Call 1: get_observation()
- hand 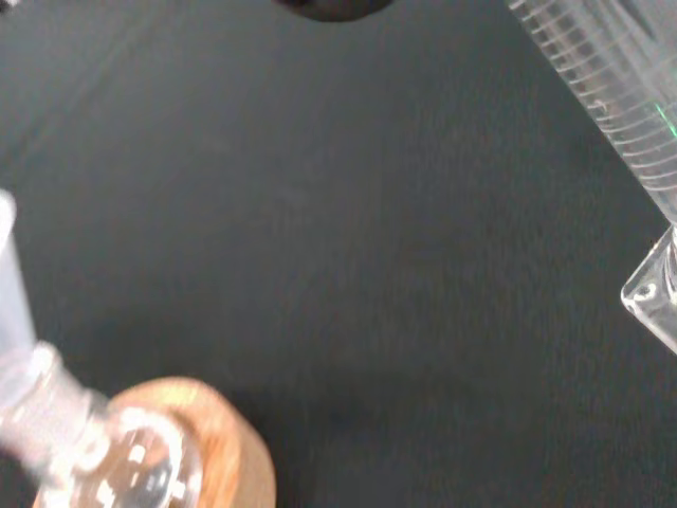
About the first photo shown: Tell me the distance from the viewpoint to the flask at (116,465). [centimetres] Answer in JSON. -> {"estimate_cm": 21.6}
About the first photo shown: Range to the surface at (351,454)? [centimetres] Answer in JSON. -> {"estimate_cm": 23.2}
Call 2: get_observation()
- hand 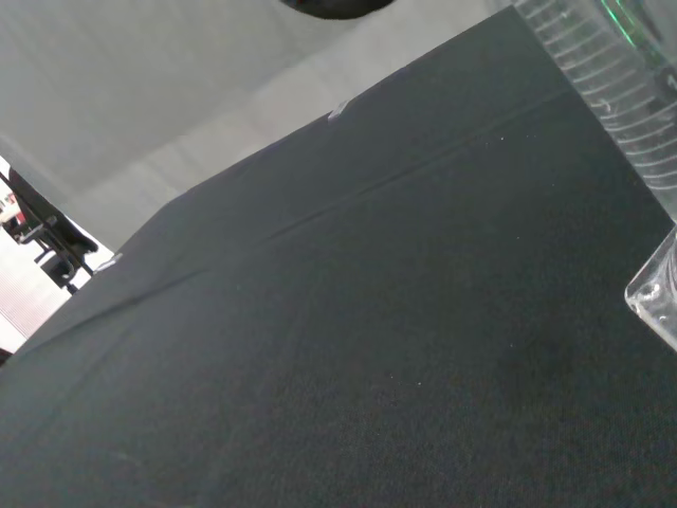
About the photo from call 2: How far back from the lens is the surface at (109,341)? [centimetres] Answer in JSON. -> {"estimate_cm": 53.3}
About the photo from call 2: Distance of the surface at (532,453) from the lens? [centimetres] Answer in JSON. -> {"estimate_cm": 18.5}
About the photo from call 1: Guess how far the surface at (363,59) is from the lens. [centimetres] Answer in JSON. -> {"estimate_cm": 40.0}
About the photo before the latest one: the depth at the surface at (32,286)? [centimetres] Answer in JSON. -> {"estimate_cm": 36.4}
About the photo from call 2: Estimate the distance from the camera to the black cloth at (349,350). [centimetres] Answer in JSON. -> {"estimate_cm": 29.3}
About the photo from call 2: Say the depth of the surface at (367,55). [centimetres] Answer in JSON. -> {"estimate_cm": 163.0}
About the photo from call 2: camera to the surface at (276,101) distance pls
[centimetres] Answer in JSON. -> {"estimate_cm": 174.9}
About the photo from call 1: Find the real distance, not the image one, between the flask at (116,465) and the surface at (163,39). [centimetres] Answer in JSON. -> {"estimate_cm": 39.3}
